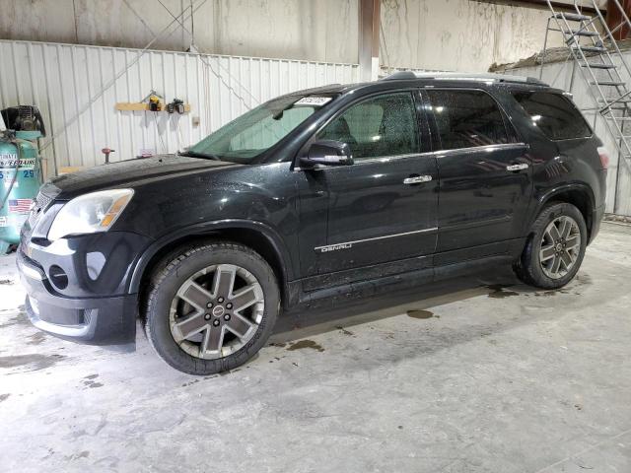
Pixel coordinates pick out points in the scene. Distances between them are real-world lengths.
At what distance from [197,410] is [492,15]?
10578mm

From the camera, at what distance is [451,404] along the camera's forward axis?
92.5 inches

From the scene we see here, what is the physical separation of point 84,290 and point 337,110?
167 centimetres

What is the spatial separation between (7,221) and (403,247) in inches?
173

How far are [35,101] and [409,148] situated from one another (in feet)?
18.4

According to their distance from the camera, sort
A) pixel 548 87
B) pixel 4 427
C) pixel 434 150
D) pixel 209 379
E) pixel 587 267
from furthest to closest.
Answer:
pixel 587 267, pixel 548 87, pixel 434 150, pixel 209 379, pixel 4 427

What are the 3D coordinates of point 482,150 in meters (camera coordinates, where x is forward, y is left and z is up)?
(3.31, -1.13, 0.58)

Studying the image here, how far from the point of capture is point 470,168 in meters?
3.23

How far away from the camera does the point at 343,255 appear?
2.89 m

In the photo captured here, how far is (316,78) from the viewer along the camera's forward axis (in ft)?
27.3

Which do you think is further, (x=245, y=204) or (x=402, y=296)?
(x=402, y=296)

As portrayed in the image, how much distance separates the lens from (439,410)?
7.54 feet

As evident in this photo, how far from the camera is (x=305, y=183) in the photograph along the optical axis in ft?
8.91

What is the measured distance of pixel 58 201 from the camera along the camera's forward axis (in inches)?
96.8

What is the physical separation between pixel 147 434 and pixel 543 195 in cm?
306

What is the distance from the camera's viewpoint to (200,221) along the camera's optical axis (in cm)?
245

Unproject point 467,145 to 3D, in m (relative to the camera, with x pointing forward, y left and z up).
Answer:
(3.26, -1.02, 0.61)

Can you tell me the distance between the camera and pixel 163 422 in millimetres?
2234

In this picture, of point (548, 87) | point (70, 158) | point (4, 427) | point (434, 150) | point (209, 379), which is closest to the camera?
point (4, 427)

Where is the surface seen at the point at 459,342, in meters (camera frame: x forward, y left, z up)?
(3.05, -0.90, -0.66)

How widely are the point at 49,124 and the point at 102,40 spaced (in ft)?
4.69

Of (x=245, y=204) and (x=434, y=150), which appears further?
(x=434, y=150)

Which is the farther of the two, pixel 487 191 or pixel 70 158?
pixel 70 158
